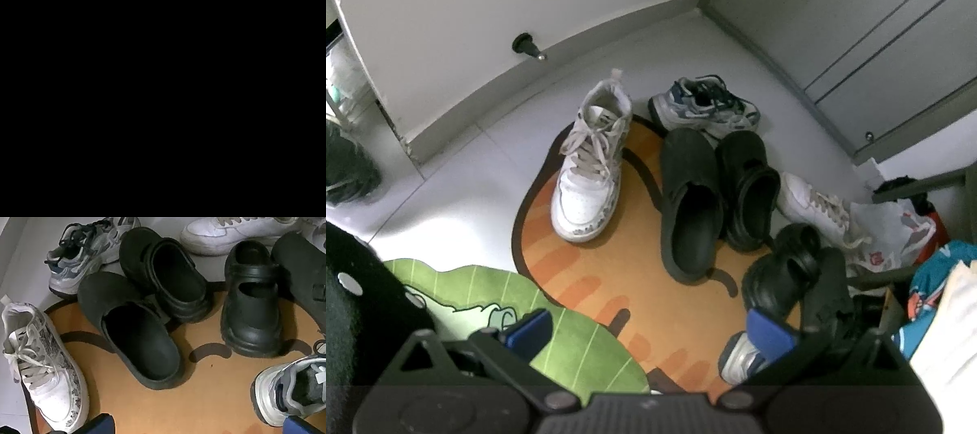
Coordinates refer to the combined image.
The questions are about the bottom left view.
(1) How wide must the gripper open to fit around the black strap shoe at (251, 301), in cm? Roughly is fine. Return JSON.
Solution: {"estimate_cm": 9}
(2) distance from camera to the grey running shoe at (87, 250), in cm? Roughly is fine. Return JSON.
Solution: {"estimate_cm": 50}
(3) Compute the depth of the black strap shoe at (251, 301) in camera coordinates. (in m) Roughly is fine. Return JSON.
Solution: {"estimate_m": 0.45}
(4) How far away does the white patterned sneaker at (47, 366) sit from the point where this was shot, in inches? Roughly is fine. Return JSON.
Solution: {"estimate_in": 17}
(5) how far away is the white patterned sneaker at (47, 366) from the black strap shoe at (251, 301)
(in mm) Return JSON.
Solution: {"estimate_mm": 361}
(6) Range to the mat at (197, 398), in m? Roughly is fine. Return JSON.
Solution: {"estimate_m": 0.48}
